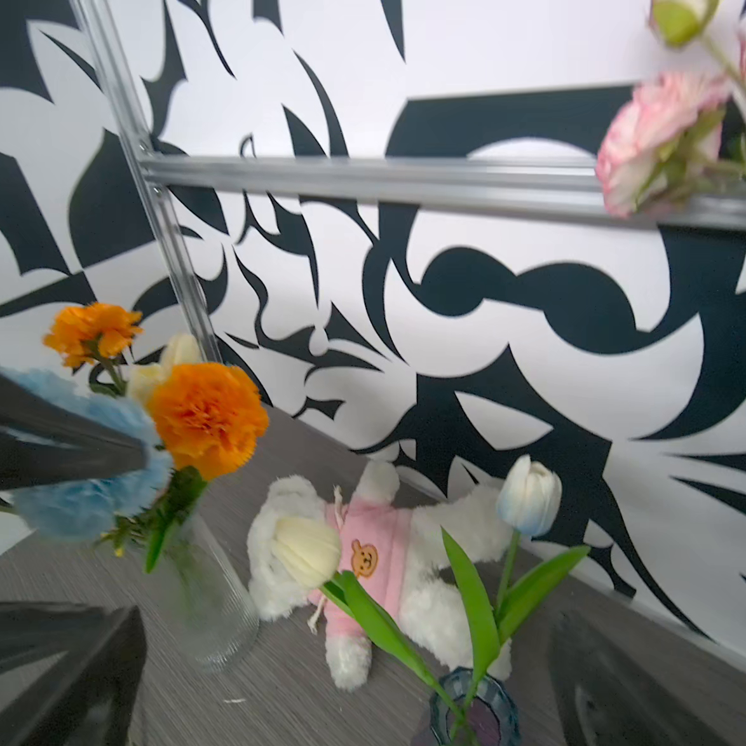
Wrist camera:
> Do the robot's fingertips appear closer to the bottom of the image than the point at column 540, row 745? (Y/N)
N.
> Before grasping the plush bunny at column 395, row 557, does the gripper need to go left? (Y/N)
N
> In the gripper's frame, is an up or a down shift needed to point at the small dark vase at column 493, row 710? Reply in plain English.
To aim directly at the small dark vase at column 493, row 710, the end effector must shift, in its own frame, down.
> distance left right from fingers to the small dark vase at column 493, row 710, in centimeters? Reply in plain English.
Centering the tool tip on the small dark vase at column 493, row 710 calls for a sideways translation of 9.2 cm to the right.
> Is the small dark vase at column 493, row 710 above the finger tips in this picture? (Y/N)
N.
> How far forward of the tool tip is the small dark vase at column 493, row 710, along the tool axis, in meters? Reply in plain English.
The gripper's remaining advance to be level with the small dark vase at column 493, row 710 is 0.113 m.
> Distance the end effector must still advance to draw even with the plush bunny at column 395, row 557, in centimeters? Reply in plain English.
In the gripper's forward direction, the gap from the tips to the plush bunny at column 395, row 557 measures 26.4 cm.
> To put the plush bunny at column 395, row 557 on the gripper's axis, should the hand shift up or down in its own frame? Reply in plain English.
To aim directly at the plush bunny at column 395, row 557, the end effector must shift, in its own frame, down.
